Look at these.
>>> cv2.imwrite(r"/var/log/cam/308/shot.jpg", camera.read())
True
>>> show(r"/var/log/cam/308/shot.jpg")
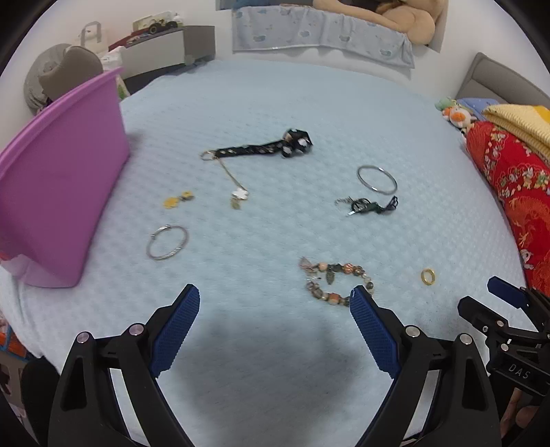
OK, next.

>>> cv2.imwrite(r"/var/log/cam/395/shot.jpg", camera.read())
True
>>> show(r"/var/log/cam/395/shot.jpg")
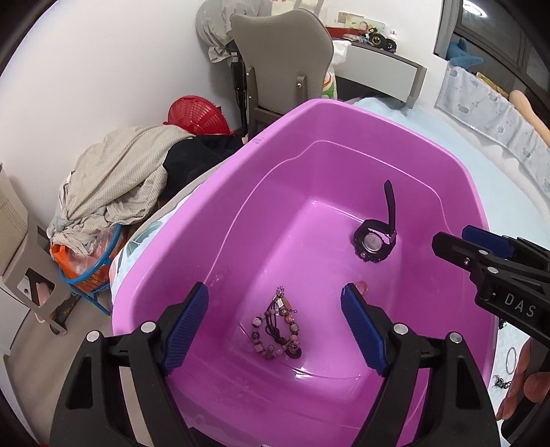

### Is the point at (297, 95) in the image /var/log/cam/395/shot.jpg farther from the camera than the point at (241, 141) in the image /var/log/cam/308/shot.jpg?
yes

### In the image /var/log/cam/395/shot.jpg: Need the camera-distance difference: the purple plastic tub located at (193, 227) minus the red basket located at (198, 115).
-664 mm

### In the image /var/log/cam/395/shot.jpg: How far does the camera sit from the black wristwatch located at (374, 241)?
309 mm

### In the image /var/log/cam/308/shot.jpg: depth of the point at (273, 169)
306 mm

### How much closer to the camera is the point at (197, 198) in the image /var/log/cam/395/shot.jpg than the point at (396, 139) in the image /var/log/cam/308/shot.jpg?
290 mm

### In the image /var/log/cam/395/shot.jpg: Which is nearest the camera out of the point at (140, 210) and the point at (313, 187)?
the point at (313, 187)

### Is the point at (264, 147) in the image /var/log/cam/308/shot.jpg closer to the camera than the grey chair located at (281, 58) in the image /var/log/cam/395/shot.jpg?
yes

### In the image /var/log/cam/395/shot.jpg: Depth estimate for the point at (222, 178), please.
145 mm

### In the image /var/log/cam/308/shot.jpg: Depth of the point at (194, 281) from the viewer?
198 mm

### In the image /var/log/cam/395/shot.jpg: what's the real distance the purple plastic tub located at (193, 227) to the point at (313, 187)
271 mm

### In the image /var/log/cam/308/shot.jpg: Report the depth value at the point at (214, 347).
162 mm

